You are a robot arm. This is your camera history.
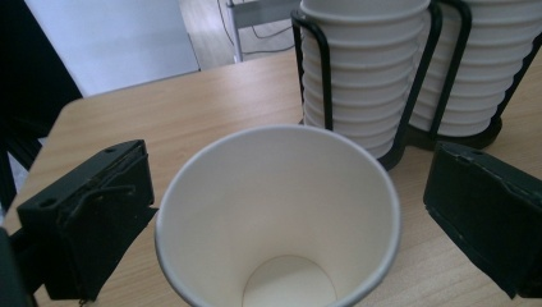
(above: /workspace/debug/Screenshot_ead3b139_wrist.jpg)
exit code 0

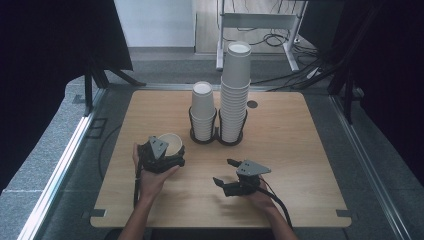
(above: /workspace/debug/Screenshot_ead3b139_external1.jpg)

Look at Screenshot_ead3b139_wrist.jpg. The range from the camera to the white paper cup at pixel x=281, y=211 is 137 mm.
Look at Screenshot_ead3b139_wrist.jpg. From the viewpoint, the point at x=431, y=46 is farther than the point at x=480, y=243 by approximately 120 mm.
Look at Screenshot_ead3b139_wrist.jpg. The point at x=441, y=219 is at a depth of 83 mm.
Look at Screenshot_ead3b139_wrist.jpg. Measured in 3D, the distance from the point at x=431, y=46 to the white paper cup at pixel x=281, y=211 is 156 mm.
